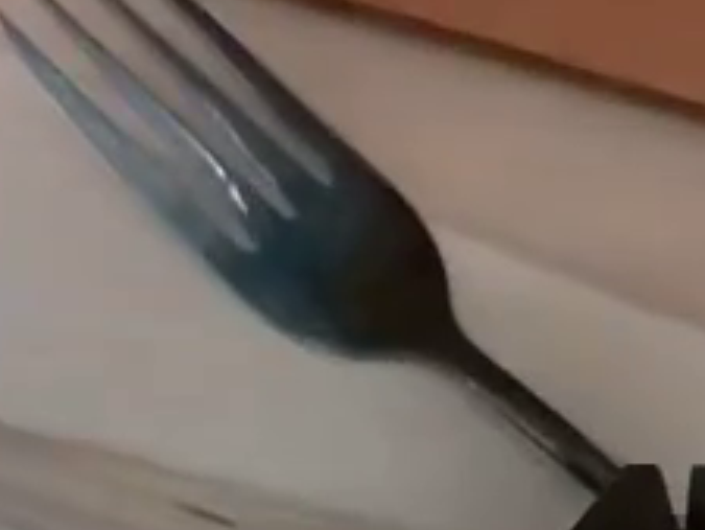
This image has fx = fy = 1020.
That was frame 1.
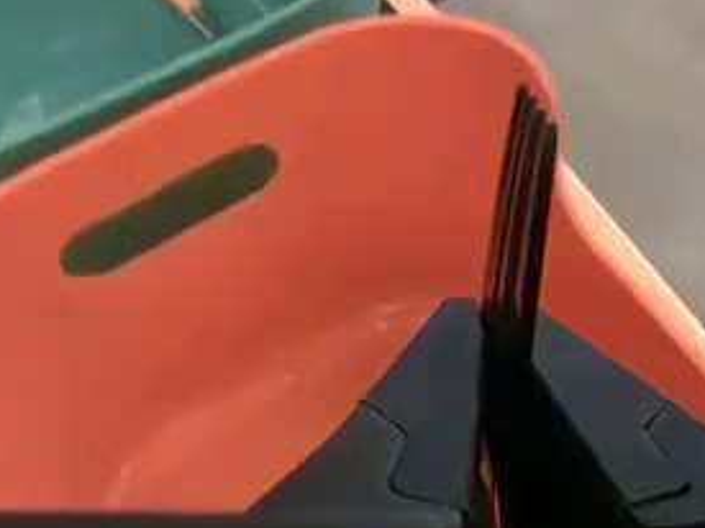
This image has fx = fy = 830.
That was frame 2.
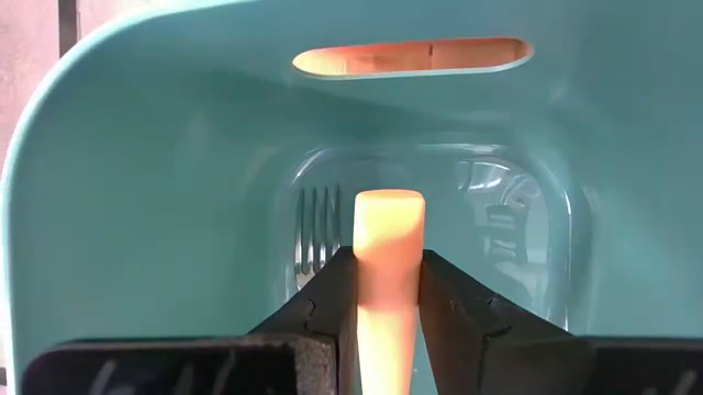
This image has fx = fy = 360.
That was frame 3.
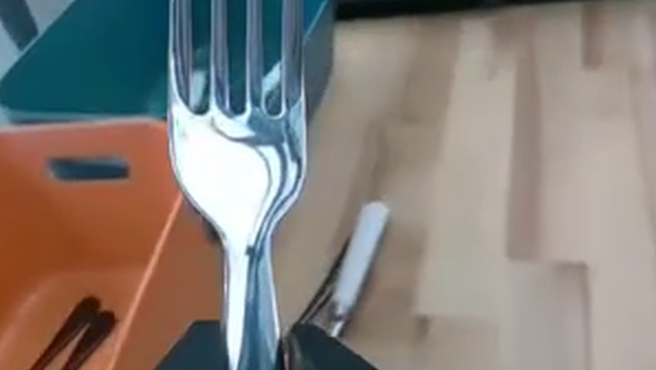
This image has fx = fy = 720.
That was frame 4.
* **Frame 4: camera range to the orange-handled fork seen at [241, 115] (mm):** 122
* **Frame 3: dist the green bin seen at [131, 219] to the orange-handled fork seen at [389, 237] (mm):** 77
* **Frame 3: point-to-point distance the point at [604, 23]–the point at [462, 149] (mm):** 100
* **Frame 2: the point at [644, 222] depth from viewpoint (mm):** 1250
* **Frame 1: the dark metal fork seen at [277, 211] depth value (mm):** 139
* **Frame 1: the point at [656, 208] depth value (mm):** 131
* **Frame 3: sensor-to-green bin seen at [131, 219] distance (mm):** 106
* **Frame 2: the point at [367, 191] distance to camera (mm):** 244
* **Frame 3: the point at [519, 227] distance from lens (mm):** 171
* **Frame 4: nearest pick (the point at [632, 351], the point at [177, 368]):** point at [177, 368]
